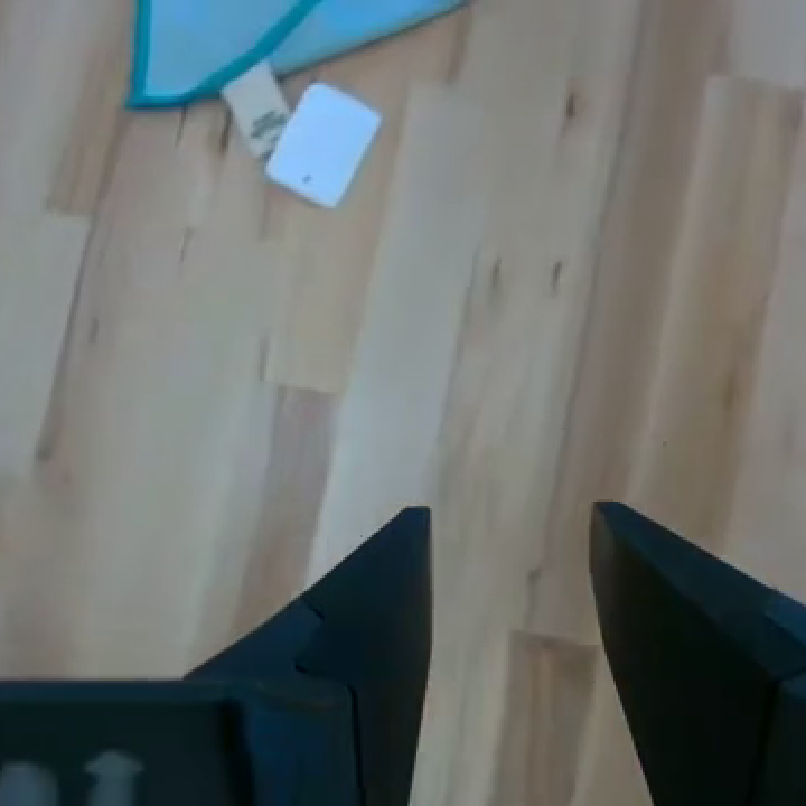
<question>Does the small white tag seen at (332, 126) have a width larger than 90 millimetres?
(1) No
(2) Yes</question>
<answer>1</answer>
